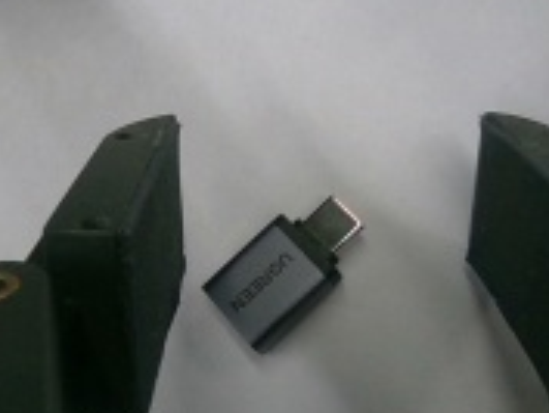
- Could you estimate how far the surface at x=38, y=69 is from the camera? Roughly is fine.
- 0.14 m
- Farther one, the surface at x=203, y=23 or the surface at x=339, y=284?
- the surface at x=203, y=23
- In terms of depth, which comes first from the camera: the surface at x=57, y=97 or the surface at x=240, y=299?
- the surface at x=240, y=299
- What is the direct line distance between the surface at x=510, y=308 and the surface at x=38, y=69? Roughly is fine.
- 0.11 m
